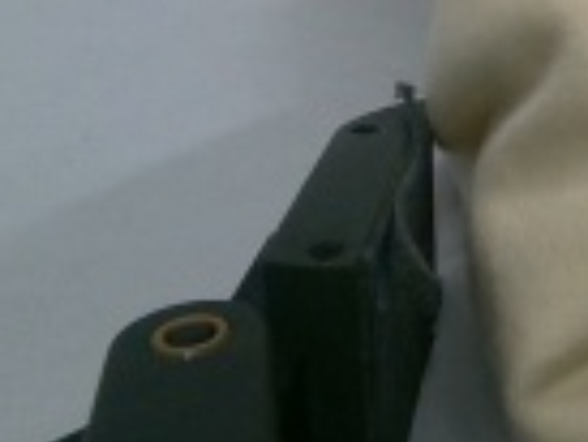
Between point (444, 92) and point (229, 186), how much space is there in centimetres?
3.3

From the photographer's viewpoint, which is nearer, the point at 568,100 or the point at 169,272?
the point at 568,100

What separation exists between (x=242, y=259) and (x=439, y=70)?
0.114 feet

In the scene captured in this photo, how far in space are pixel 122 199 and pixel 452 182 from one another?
3.9cm

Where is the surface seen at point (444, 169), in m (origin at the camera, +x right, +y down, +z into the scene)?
(0.017, -0.006, 0.102)

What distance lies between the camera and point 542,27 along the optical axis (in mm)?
83

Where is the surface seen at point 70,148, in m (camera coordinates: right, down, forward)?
(-0.025, -0.009, 0.118)

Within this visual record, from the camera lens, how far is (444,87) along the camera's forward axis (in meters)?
0.092

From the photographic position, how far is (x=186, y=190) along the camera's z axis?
0.116 metres

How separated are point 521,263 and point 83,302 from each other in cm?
5.2

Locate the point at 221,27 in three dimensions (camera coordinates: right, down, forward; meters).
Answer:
(-0.009, -0.025, 0.123)

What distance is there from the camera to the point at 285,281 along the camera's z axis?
7.3 centimetres

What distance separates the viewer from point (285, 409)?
74 millimetres

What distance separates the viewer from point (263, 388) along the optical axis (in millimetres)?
64

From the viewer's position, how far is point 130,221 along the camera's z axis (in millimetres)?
115

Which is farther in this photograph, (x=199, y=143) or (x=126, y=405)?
(x=199, y=143)

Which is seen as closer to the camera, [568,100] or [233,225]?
[568,100]

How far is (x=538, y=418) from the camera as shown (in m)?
0.080

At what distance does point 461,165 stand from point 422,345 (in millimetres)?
19

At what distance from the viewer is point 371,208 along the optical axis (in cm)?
7.9

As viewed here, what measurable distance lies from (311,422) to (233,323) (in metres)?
0.011
